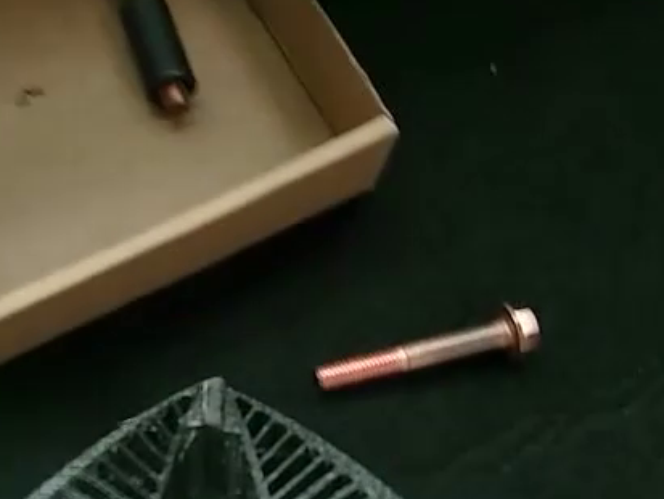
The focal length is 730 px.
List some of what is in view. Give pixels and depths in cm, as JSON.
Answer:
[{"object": "box", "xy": [153, 263], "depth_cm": 18.7}, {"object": "copper bolt", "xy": [143, 18], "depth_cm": 23.1}]

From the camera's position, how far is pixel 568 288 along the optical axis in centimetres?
24.4

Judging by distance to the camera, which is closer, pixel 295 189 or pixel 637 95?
pixel 295 189

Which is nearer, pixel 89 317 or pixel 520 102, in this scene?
pixel 89 317

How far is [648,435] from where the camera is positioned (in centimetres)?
22.9

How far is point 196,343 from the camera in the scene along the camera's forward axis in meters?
0.22

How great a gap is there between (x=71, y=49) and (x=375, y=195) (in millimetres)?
112

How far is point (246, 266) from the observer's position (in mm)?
229

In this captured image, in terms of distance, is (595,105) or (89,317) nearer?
(89,317)

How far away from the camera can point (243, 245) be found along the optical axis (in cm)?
21.2

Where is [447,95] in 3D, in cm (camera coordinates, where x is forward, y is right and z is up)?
(26.6, 4.1, 5.4)

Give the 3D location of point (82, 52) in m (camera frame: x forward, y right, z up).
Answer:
(0.242, -0.083, 0.065)

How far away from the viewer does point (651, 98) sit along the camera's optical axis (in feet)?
0.92

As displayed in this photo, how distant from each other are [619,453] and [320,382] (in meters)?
0.09

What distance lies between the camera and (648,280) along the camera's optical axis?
0.25 meters

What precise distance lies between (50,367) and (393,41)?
0.537 ft

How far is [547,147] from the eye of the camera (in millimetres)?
264

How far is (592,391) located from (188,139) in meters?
0.15
